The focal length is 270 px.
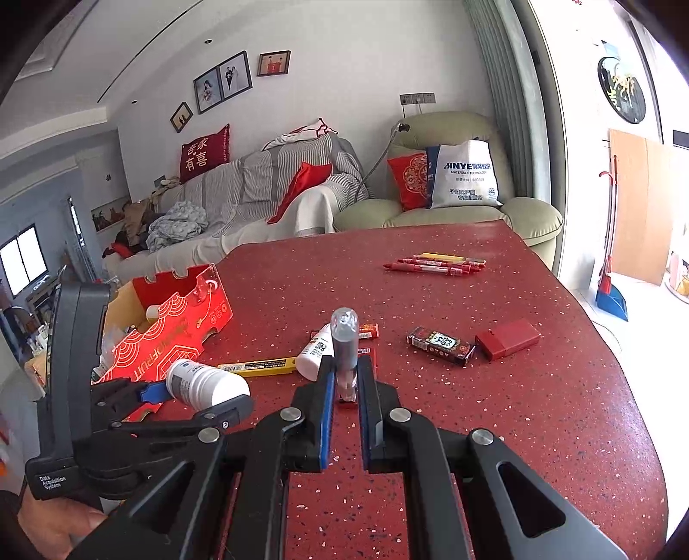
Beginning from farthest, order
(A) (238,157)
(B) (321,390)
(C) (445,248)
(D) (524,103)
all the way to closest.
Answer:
(A) (238,157) > (D) (524,103) > (C) (445,248) > (B) (321,390)

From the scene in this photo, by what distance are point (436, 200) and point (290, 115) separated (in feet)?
4.87

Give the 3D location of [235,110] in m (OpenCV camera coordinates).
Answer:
(-0.998, -1.654, 1.804)

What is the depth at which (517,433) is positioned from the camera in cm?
14.9

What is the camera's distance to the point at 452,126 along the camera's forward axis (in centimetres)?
126.7

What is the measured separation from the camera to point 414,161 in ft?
4.25

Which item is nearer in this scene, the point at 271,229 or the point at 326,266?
the point at 326,266

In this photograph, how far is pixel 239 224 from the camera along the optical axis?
1.66 meters

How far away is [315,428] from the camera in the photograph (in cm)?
7.2

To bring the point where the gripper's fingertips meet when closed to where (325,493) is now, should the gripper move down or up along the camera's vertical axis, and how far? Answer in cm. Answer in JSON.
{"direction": "down", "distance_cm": 9.9}

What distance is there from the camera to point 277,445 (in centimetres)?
6.2

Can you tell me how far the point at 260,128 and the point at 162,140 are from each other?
4.556 feet

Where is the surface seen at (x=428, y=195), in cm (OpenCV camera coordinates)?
(37.9, -46.2, 113.6)

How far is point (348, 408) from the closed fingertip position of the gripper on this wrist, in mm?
101

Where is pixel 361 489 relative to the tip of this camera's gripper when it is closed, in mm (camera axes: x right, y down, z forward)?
(9, 94, 15)

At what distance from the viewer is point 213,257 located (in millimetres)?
1439

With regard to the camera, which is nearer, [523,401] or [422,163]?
[523,401]

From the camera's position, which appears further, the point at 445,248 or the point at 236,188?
the point at 236,188

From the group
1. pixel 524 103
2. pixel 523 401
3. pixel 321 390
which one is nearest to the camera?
pixel 321 390

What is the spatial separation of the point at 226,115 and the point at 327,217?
179.8 cm

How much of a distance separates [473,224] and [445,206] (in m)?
0.56

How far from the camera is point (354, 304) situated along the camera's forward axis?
1.177 feet

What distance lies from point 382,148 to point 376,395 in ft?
6.58

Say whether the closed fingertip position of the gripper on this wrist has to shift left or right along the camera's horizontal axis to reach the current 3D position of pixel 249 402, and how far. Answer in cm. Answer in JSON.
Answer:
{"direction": "left", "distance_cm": 7.2}

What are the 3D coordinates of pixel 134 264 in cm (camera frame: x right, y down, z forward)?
(-186.6, -26.4, 177.3)

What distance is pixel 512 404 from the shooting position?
0.17 metres

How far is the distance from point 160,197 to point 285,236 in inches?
81.29
